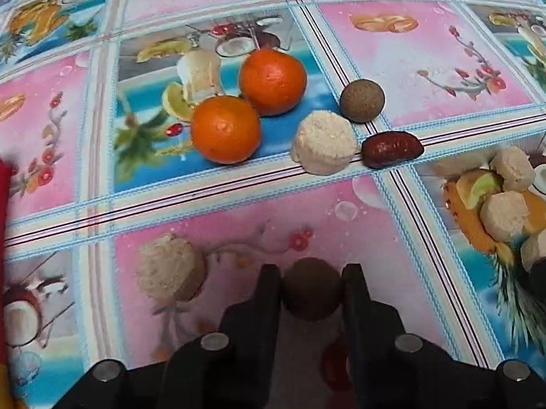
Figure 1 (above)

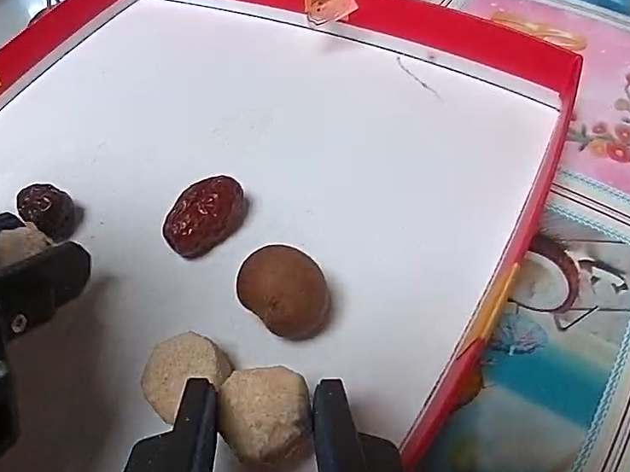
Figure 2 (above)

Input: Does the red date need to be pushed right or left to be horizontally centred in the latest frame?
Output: Right
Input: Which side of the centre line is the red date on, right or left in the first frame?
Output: Right
